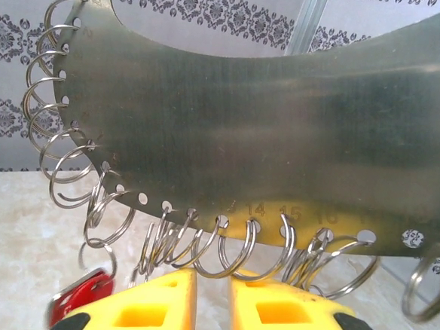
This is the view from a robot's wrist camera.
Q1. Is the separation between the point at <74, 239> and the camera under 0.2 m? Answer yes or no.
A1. No

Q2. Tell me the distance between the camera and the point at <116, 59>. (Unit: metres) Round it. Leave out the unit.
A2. 0.09

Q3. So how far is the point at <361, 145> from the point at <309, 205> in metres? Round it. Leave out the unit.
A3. 0.02

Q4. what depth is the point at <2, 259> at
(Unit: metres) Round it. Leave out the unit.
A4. 0.34

